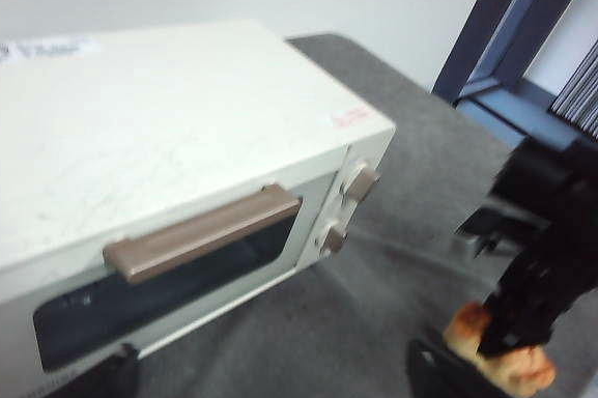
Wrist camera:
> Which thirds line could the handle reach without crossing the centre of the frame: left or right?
left
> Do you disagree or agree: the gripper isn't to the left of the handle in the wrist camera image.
agree
